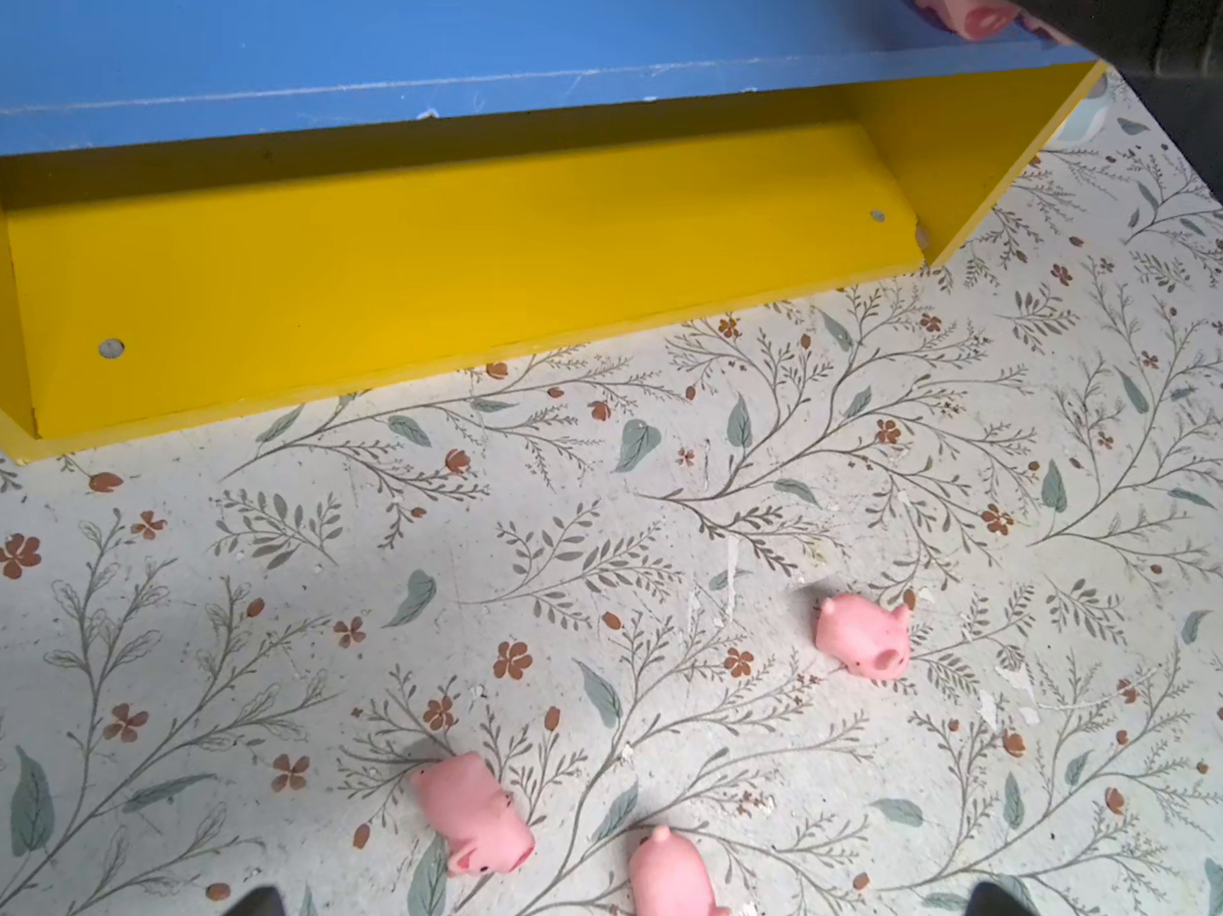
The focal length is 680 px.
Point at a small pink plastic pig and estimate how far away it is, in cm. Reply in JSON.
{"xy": [465, 803], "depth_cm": 24.3}
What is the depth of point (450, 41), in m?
0.216
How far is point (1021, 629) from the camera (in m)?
0.357
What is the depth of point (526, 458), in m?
0.330
